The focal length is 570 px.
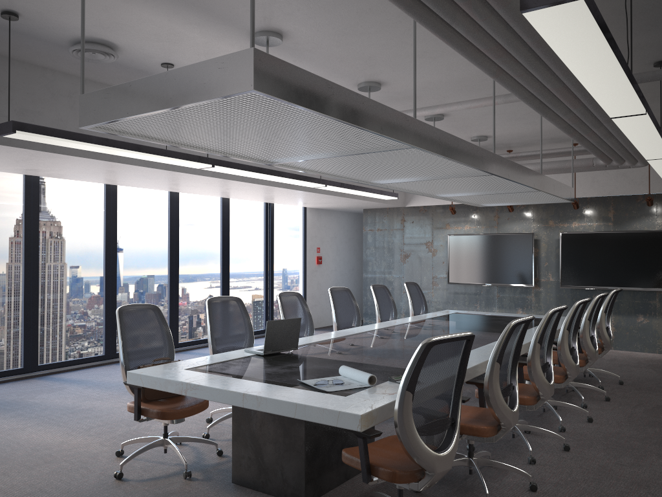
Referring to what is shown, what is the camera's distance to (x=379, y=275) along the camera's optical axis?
12.0m

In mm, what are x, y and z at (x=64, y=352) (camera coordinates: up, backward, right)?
(-1393, -7697, -3580)

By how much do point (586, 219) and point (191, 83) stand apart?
8.52 meters

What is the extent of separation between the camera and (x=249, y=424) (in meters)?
3.80

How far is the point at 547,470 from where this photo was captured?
4.14 meters

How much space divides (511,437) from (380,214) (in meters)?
7.46

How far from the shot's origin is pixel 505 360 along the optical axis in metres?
3.88

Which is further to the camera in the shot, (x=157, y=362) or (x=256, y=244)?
(x=256, y=244)

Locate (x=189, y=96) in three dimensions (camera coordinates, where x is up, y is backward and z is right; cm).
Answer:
(75, -281, -69)

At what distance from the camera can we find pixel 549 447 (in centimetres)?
464

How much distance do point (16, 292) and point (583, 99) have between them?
6729 mm

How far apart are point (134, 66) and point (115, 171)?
64.9 inches

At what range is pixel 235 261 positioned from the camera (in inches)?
409

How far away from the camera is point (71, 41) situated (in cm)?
484

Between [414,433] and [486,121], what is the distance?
5.76m

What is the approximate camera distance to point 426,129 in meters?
4.05

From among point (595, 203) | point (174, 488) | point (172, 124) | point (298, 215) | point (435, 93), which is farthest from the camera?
point (298, 215)

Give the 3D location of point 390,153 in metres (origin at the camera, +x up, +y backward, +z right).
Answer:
(0.71, -4.30, 0.44)

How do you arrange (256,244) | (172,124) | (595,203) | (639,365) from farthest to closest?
(256,244)
(595,203)
(639,365)
(172,124)

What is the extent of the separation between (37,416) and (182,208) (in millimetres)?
4505

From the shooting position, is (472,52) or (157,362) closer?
(472,52)

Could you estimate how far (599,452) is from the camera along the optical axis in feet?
14.9

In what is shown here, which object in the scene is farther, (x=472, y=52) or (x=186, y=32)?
(x=186, y=32)
